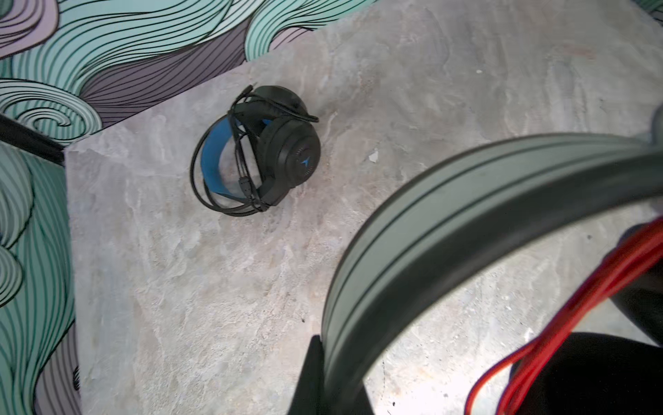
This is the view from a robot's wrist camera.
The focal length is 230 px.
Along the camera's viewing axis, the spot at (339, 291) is 7.6 cm out.
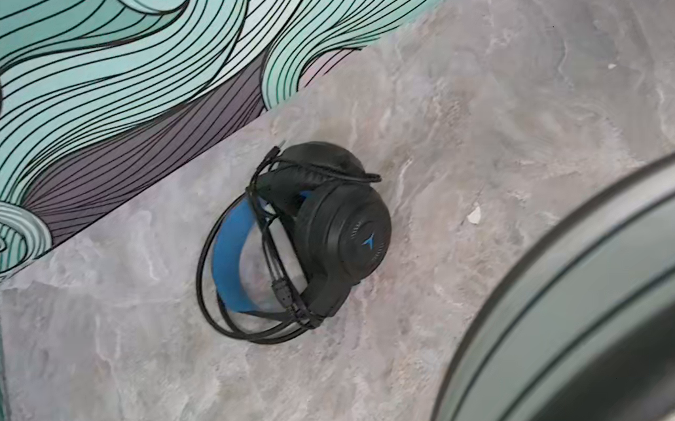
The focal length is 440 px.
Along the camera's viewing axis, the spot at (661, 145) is 42.6 cm out.
